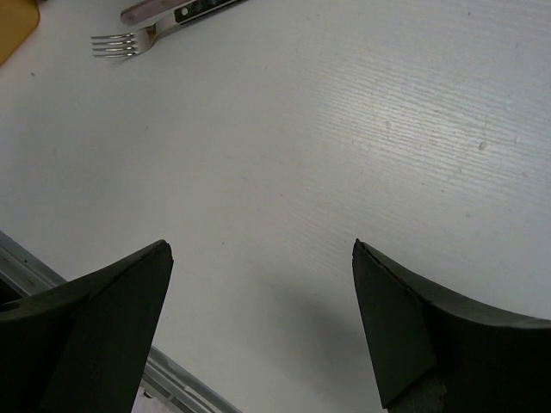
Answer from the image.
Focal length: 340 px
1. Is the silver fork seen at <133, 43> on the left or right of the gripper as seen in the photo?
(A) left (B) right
(A)
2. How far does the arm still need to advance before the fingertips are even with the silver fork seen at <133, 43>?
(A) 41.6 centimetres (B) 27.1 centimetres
(B)
